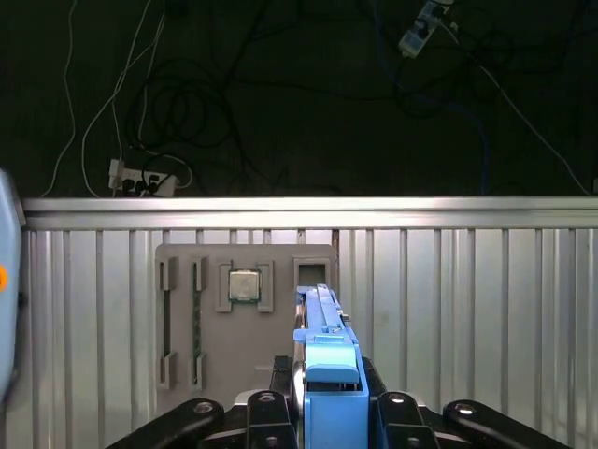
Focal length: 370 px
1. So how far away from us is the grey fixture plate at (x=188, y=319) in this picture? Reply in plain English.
That's 0.427 meters.
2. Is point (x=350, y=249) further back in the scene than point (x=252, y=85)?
no
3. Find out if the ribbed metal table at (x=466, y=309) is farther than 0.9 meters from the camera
no
